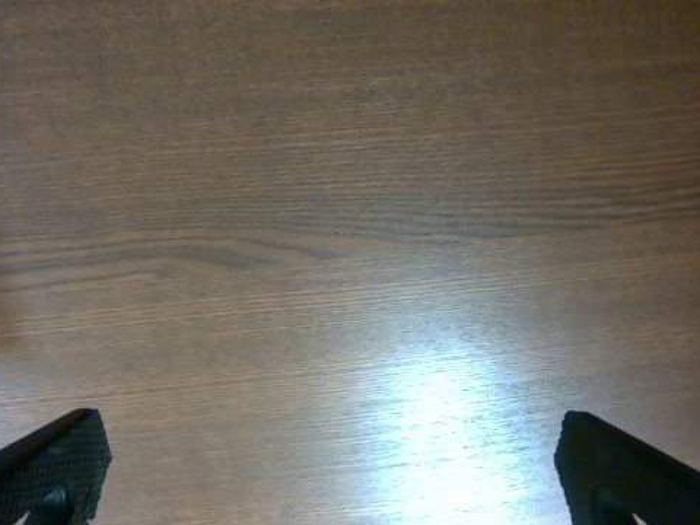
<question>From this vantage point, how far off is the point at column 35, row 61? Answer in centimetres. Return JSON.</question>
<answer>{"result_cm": 23.3}</answer>
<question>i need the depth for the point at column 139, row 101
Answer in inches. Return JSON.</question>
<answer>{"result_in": 9.7}</answer>
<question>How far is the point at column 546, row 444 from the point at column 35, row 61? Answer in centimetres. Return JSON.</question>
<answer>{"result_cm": 39.5}</answer>
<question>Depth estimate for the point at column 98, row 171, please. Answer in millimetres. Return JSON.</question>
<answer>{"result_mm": 251}</answer>
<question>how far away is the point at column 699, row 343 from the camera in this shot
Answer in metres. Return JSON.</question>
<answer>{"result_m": 0.338}</answer>
